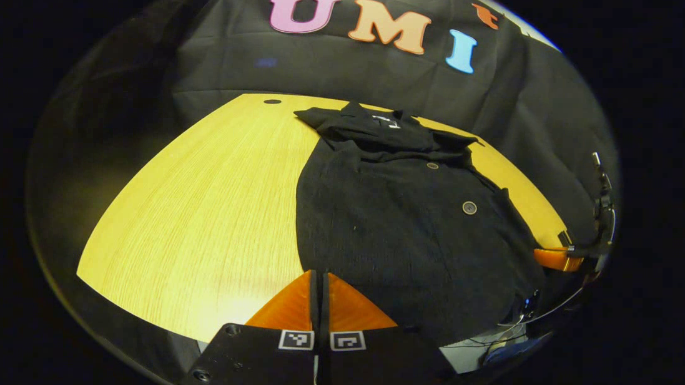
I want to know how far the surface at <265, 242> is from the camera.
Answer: around 148 millimetres
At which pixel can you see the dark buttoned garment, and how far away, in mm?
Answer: <404, 218>, 202 millimetres
